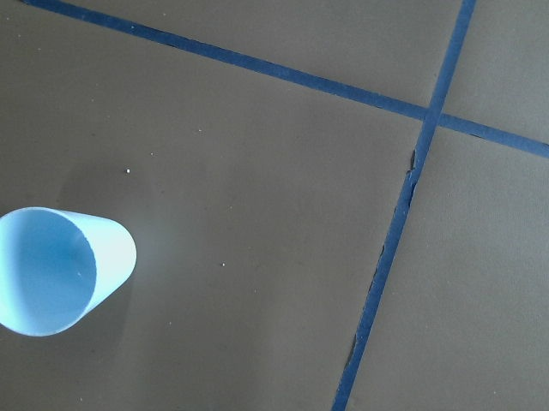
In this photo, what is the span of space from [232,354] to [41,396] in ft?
0.531

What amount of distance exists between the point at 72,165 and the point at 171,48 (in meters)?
0.124

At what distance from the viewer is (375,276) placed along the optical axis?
12.18 inches

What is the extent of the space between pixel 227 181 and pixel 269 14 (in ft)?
0.442

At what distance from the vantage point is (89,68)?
1.043 feet

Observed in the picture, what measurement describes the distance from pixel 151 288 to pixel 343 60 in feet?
0.774

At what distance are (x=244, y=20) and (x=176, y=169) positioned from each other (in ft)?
0.424

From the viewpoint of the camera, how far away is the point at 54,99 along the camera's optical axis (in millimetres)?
319

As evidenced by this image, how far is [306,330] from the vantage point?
312 mm

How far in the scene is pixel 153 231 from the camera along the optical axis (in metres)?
0.317

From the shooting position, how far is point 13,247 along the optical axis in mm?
259

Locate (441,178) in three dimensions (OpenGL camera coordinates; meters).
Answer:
(0.128, 0.020, -0.306)

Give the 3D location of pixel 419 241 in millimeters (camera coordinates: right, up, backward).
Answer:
(112, -29, -308)

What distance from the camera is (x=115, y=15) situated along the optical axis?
0.317 m

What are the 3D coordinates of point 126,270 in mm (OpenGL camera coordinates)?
(-112, -49, -297)

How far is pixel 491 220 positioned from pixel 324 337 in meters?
0.158

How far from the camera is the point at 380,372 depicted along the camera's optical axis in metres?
0.310

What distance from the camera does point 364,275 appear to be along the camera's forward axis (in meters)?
0.310
